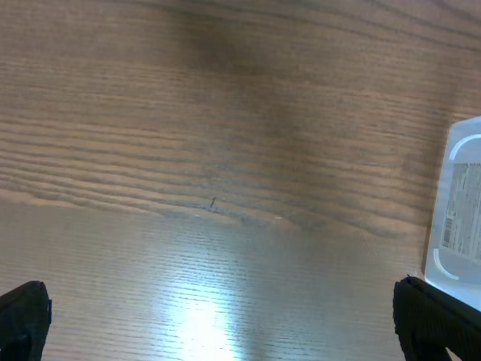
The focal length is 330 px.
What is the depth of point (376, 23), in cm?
31.1
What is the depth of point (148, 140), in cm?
31.4
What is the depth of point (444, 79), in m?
0.316
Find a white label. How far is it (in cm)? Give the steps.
Location: (476, 182)
Edge pixels: (463, 256), (480, 163)
Size in pixels = sqrt((480 - 463)^2 + (256 - 163)^2) = 95 px
Physical size ≈ 7.5 cm
Depth = focal length * physical size / size in pixels = 330 * 7.5 / 95 = 26.1 cm
